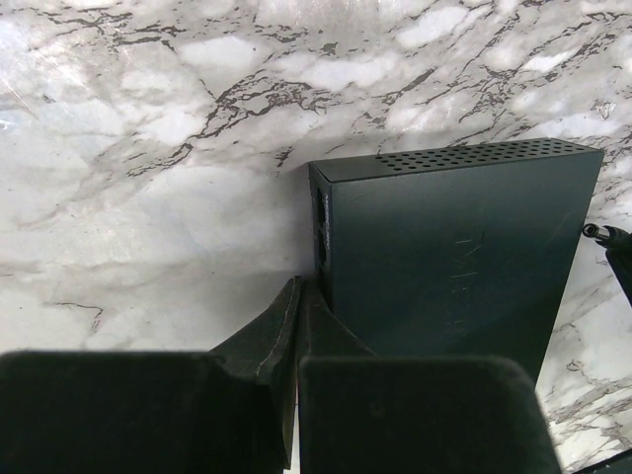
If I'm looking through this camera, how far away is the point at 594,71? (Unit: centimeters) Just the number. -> 14.6
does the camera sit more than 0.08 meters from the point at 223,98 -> yes
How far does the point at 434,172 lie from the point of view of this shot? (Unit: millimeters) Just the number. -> 118
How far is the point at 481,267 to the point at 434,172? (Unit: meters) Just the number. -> 0.043
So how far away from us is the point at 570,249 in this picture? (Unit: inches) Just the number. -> 5.7
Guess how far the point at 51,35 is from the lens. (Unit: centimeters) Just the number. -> 9.9
